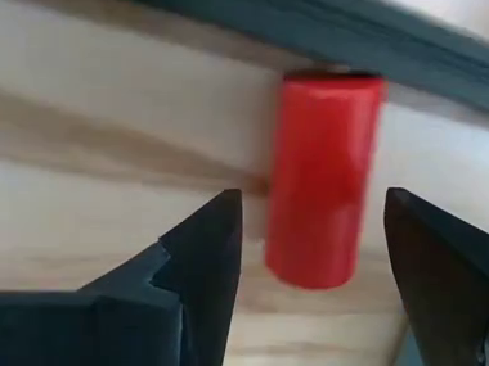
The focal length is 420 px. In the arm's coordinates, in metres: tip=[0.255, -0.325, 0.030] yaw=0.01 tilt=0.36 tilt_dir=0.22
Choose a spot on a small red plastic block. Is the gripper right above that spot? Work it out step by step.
Small red plastic block: pixel (323, 179)
Going straight down, the gripper lands at: (296, 195)
Offset right in the image: about 0.007 m
Offset up in the image: about 0.005 m
Image right, in the arm's axes = (cos(yaw), sin(yaw)) = (cos(0.01), sin(0.01)) = (1.000, 0.010)
Image up, in the arm's axes = (-sin(yaw), cos(yaw)) = (-0.010, 1.000)
Move = offset right * image right + offset up * image up = 0.007 * (1.000, 0.010) + 0.005 * (-0.010, 1.000) = (0.007, 0.005) m
New position = tip + move = (0.255, -0.325) + (0.007, 0.005) = (0.262, -0.320) m
Length of the move = sqrt(0.007^2 + 0.005^2) = 0.009 m
Lined up (within 0.02 m)? 0.009 < 0.02, so yes
